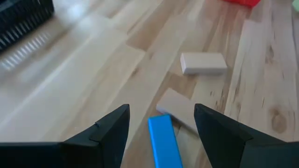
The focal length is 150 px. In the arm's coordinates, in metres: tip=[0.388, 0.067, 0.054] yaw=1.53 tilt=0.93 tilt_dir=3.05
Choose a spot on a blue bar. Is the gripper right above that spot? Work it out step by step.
Blue bar: at (163, 141)
Going straight down, the gripper lands at: (157, 134)
Gap right in the picture ≈ 0.007 m
Gap up in the picture ≈ -0.007 m
Picture right, in the arm's axes = (cos(yaw), sin(yaw)) = (cos(1.53), sin(1.53)) = (0.041, 0.999)
Picture up, in the arm's axes = (-sin(yaw), cos(yaw)) = (-0.999, 0.041)
Move = gap right · picture right + gap up · picture up = 0.007 · (0.041, 0.999) + (-0.007) · (-0.999, 0.041) = (0.007, 0.007) m
Target = tip + move = (0.388, 0.067) + (0.007, 0.007) = (0.395, 0.074) m
Distance to move = √(0.007² + 0.007²) = 0.010 m
Lined up (within 0.02 m)? 0.010 < 0.02, so yes
